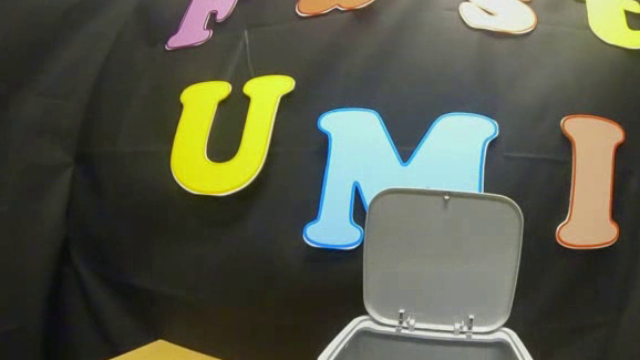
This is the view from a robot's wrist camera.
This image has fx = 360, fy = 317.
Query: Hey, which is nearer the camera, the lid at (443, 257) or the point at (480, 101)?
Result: The lid at (443, 257) is closer to the camera.
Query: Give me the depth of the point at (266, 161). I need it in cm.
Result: Depth: 71.6 centimeters.
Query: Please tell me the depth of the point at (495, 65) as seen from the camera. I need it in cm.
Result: The point at (495, 65) sits about 61.6 centimeters away.
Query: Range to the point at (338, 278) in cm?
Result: That's 63.9 centimeters.
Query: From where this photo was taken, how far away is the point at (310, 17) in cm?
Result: About 78.7 centimeters from the camera.
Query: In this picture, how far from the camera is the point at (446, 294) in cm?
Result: I'd say 38.3 centimeters.
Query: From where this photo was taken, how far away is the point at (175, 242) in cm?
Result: The depth is 76.8 centimeters.
